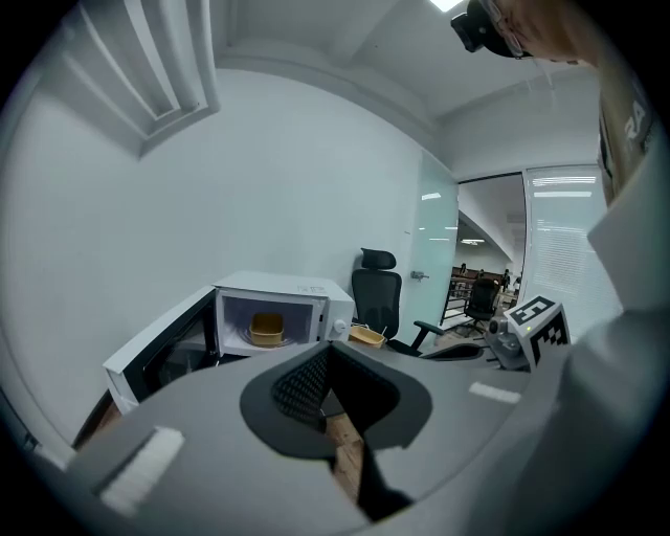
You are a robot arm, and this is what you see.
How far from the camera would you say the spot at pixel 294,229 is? 104.3 cm
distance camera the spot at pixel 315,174 104.9 cm
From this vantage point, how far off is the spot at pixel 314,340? 48.8 cm
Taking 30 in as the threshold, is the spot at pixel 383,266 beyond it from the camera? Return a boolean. true
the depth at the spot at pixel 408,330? 156.6 cm
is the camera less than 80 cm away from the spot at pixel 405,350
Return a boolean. false
